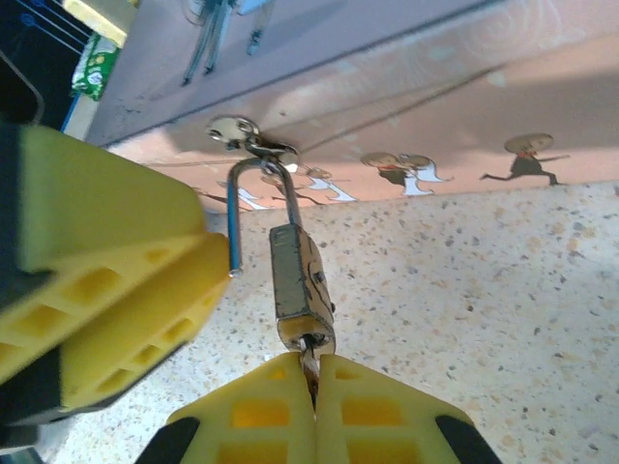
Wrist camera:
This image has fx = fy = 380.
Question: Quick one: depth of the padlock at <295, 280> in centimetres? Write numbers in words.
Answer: nine centimetres

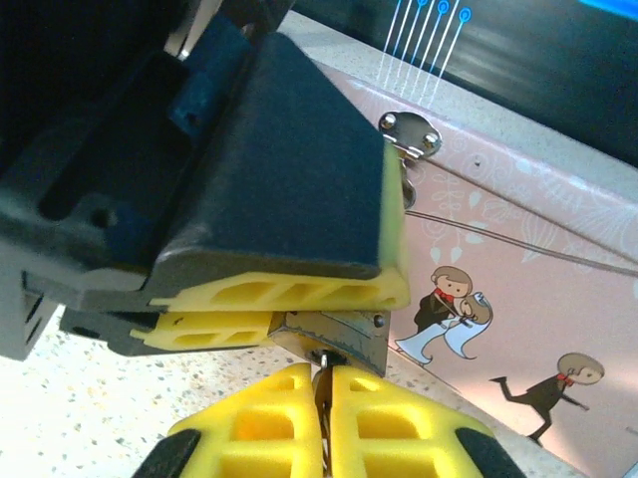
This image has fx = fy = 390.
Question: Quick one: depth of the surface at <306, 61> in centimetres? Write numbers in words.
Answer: eight centimetres

